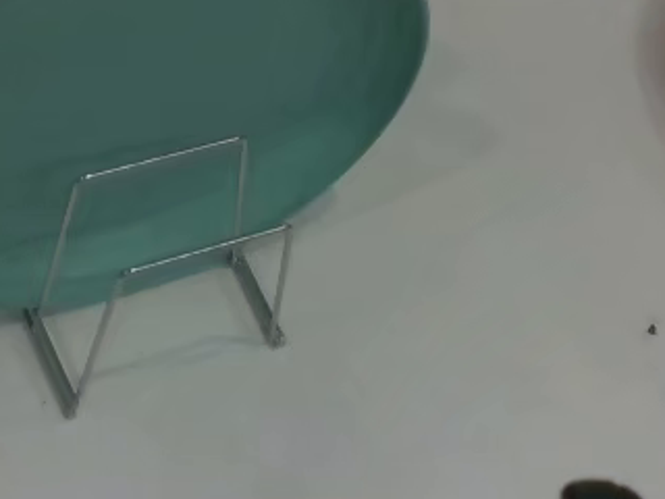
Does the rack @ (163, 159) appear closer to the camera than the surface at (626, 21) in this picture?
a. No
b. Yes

b

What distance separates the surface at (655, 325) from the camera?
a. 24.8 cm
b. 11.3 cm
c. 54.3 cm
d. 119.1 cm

c

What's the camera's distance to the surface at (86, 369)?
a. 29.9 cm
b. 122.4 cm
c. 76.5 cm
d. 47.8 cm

d

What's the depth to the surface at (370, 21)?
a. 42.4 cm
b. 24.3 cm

a

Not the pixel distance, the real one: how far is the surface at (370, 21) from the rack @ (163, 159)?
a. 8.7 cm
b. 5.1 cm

a

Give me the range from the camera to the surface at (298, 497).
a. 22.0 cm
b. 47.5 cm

b

